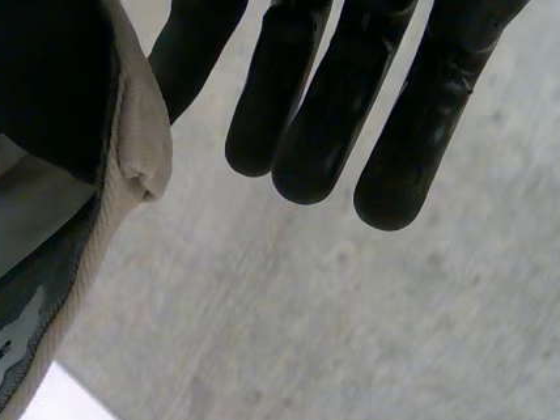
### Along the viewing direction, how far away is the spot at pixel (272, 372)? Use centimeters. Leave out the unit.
64.0

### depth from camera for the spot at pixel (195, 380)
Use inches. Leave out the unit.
26.7

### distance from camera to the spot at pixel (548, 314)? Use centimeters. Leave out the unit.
54.5

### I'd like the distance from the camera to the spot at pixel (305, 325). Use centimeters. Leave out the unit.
63.6

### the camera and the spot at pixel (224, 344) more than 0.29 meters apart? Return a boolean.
true

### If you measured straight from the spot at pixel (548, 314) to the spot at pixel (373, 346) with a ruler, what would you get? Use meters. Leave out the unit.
0.181

